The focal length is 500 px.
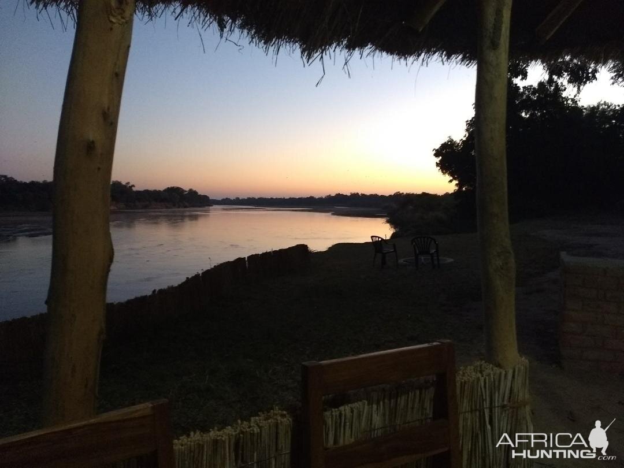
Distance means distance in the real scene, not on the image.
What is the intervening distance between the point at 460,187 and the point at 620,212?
23.6 ft

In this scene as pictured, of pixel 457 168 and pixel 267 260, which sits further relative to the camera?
pixel 457 168

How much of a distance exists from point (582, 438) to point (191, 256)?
15.9m

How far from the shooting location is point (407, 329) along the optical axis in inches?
231

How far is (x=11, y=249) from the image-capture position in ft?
63.5

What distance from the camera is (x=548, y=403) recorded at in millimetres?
3451

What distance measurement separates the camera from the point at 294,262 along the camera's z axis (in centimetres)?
1120

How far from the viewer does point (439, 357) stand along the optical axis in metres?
1.73

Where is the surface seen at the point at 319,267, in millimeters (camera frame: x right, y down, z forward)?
(187, 795, 11883)

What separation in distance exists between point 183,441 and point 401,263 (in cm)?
990

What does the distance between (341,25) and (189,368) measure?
3.40 metres

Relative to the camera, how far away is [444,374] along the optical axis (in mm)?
1763

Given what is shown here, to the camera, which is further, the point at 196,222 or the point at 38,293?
the point at 196,222

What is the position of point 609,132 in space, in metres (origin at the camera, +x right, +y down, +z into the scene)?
(12.62, -4.31, 21.09)

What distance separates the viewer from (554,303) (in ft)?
21.1

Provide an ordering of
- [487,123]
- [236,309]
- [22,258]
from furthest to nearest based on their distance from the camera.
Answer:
[22,258] > [236,309] > [487,123]

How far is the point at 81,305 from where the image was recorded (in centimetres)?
173

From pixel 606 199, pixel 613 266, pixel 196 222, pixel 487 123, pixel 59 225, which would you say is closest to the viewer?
pixel 59 225

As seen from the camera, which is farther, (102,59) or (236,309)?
(236,309)

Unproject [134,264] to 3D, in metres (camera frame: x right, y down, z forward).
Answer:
(-5.44, 0.95, 15.26)

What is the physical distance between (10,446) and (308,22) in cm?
334

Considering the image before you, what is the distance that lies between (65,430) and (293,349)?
4.21 metres

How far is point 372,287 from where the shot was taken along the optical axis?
28.3 ft
